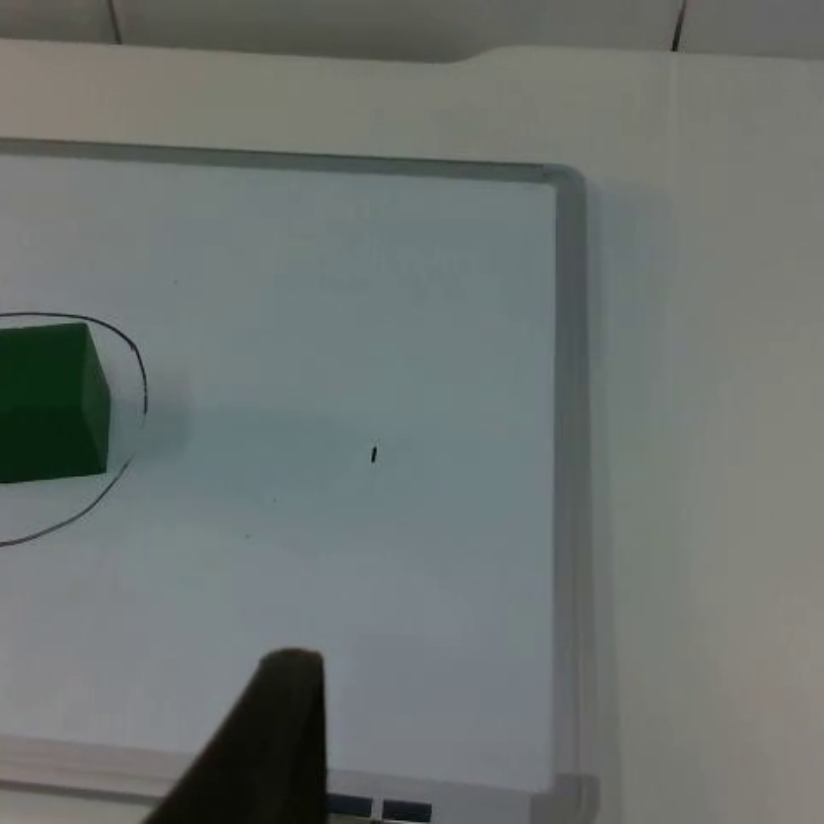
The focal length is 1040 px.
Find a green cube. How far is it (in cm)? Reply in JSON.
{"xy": [35, 412], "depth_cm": 43.8}
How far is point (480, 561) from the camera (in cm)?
44.0
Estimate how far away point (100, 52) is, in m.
0.715
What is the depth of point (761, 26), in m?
0.689
